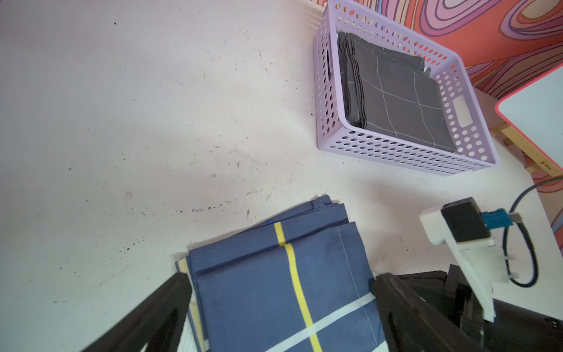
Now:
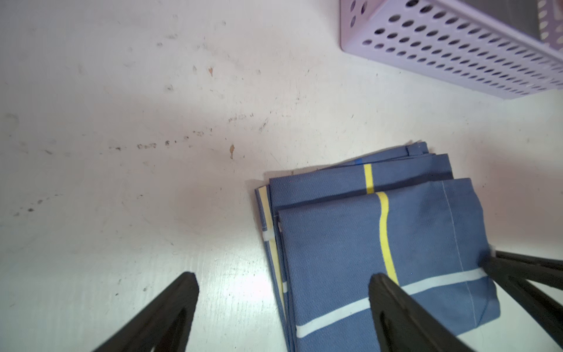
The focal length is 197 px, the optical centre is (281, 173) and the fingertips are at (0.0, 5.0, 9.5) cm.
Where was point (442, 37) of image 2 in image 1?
[377, 145]
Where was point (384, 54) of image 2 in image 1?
[345, 152]
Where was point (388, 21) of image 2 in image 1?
[342, 138]
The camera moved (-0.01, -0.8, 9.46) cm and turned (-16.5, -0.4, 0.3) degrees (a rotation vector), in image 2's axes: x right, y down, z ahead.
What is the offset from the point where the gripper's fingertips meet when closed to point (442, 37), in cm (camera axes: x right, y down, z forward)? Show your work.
In image 1: (377, 145)
Lens distortion: small
Corrected for the turn = (377, 145) rotated by (16.5, 0.4, -0.3) degrees = (387, 82)
Shift in x = 387 − 442 = -55 px
Pixels from centre = 387 − 281 = 106 px
Depth = (focal length × move right − pixels from centre × move ahead) / shift = (197 × (-0.01) − 106 × 9.46) / (-55) = (-1.97 − 1002.76) / (-55) = -1004.73 / (-55) = 18.3 cm
Right of the camera ≈ 15.0 cm
Down from the camera ≈ -11.9 cm
Offset = (right, down, depth) − fingertips = (15.0, -11.9, 18.3) − (0.0, 5.0, 9.5) = (15.0, -16.9, 8.8) cm
Between the fingers? no
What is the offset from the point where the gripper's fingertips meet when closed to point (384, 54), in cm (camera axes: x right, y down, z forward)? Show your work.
In image 1: (345, 152)
Lens distortion: small, but non-square pixels can throw off triangulation
Depth by eye ≈ 20.3 cm
Right of the camera ≈ 10.6 cm
Down from the camera ≈ -11.5 cm
Offset = (right, down, depth) − fingertips = (10.6, -11.5, 20.3) − (0.0, 5.0, 9.5) = (10.6, -16.5, 10.8) cm
Between the fingers? no
